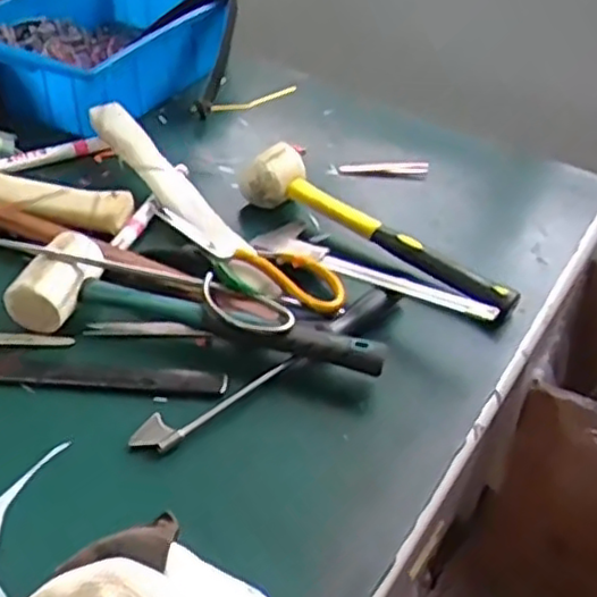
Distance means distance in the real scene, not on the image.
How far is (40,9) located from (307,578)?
0.778 metres

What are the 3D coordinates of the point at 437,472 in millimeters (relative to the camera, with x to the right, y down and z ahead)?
(94, 118, 503)

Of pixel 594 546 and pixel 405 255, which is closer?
pixel 405 255

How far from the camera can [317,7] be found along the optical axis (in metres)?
1.528

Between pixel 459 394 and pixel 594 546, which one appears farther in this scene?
pixel 594 546

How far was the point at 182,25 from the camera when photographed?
87.8 centimetres

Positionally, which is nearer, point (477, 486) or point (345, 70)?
point (477, 486)

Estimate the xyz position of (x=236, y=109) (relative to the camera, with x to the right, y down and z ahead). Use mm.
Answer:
(-74, -226, 902)

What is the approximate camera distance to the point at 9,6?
890mm

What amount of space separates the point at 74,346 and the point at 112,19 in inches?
24.74

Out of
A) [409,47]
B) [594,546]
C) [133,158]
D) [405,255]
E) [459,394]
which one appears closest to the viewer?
[459,394]

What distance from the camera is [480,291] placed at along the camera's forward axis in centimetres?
62.8

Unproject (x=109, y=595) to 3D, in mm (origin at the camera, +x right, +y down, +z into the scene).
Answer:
(-62, 97, 244)

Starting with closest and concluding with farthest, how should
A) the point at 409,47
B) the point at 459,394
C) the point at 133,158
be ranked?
the point at 459,394
the point at 133,158
the point at 409,47

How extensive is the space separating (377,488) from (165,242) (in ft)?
0.984

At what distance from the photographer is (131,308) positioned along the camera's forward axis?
593mm

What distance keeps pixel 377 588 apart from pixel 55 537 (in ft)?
0.656

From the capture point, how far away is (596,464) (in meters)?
1.031

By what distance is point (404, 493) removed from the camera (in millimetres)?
493

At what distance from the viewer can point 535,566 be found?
1192 millimetres

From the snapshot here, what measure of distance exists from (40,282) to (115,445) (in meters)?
0.140

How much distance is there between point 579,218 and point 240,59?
1031 millimetres

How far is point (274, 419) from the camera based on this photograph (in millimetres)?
536
